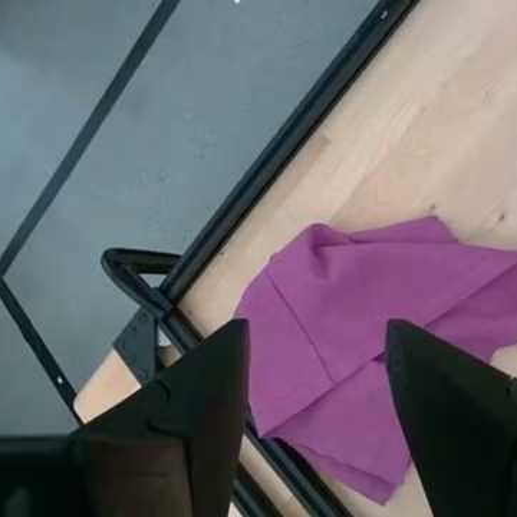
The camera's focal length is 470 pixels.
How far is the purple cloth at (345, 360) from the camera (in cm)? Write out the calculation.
Real span ≈ 21.5 cm
Endpoints: (276, 436), (457, 241)
Span in pixels = √((457 - 276)² + (436 - 241)²) = 266 px
Depth = focal length · real span / span in pixels = 470 · 21.5 / 266 = 38.0 cm
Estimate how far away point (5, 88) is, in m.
1.94
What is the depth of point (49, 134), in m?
1.80
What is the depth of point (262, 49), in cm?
139.2
